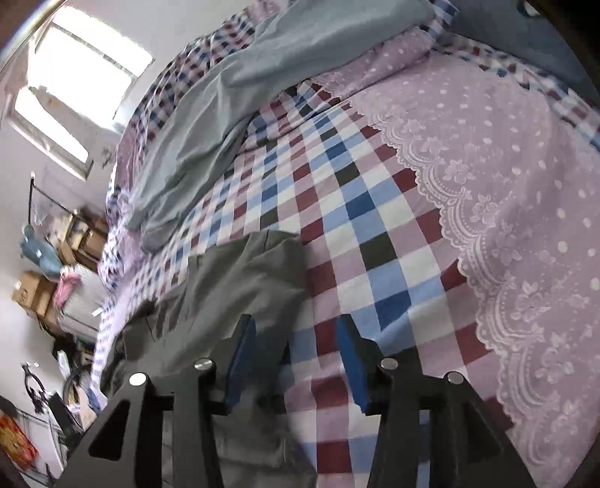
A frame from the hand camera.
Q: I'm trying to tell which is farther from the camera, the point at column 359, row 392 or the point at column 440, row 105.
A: point at column 440, row 105
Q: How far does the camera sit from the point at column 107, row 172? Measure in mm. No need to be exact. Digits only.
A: 1012
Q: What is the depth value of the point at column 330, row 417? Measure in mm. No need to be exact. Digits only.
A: 123
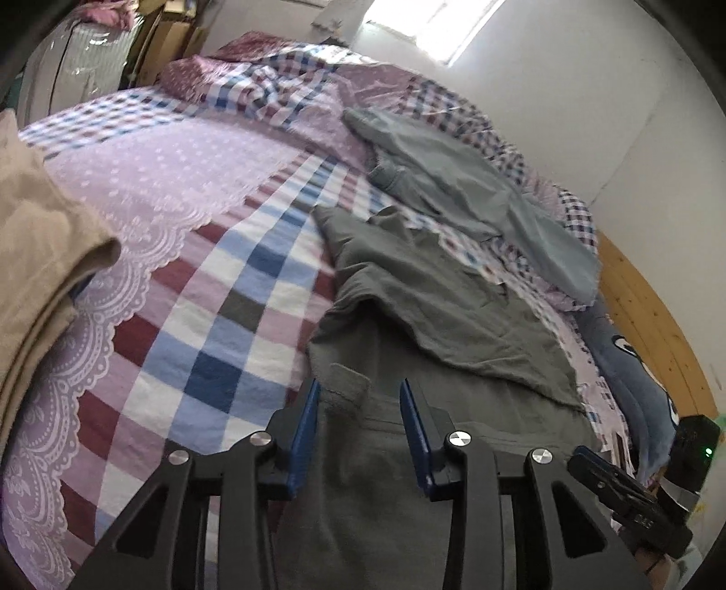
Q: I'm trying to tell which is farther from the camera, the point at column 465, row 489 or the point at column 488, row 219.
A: point at column 488, row 219
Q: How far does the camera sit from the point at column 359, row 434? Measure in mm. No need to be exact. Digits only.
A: 129
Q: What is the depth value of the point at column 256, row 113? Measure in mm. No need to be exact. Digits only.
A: 428
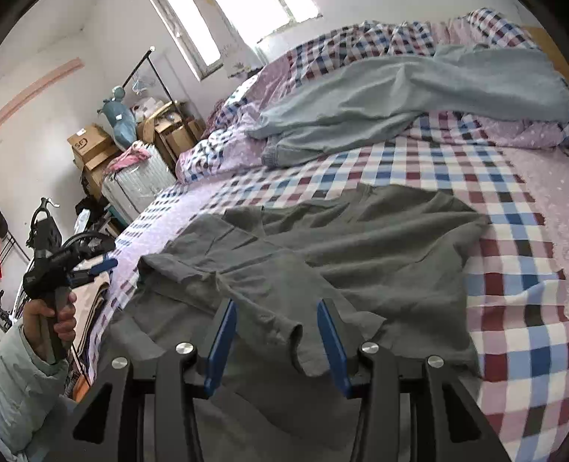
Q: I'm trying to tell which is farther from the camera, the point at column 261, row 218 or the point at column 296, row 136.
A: point at column 296, row 136
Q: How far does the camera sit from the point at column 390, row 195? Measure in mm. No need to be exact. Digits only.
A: 273
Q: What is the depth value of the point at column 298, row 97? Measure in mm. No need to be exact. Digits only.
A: 625
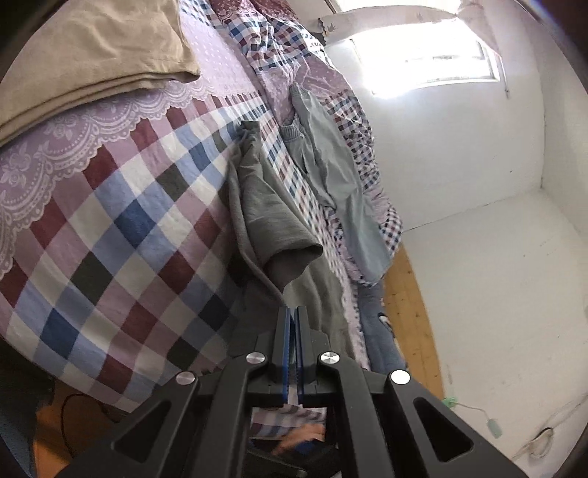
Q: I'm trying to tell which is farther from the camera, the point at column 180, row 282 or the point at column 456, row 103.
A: point at column 456, row 103
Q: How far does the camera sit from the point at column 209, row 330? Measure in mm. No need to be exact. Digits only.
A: 178
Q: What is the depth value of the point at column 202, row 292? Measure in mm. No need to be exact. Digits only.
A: 173
